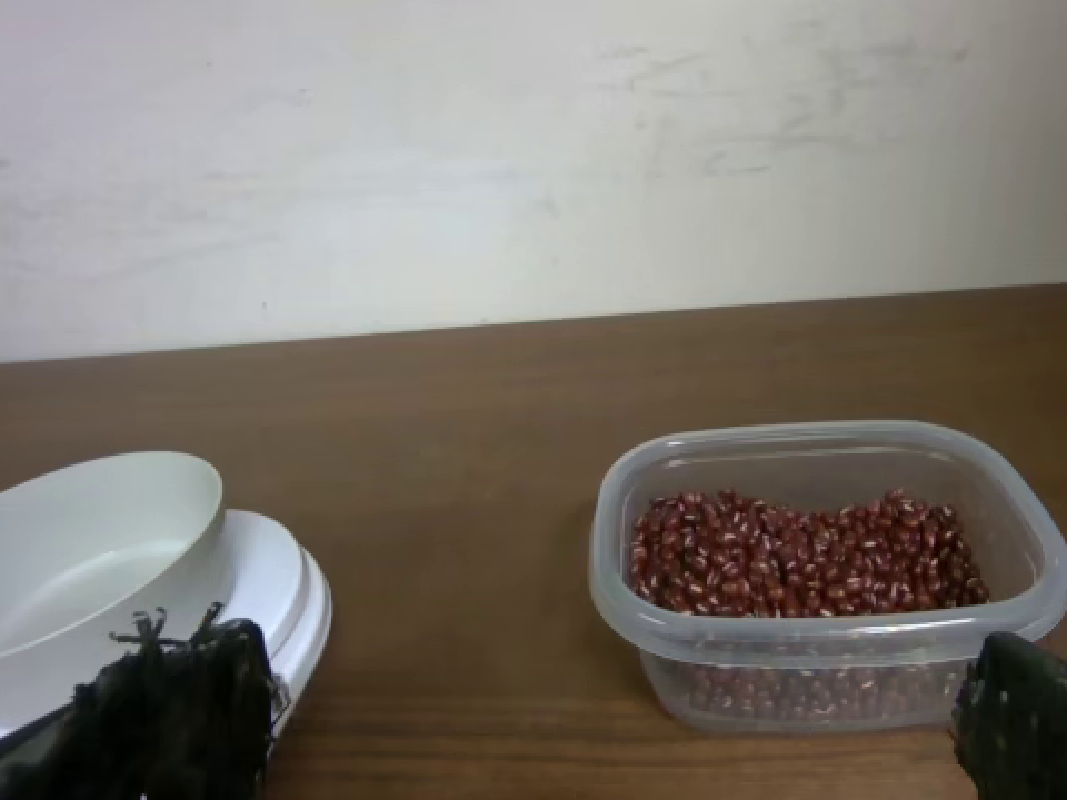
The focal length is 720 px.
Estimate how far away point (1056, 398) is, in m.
0.451
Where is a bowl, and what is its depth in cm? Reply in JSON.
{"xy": [834, 674], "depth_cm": 23.7}
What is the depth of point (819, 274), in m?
0.605
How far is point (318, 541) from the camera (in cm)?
39.4
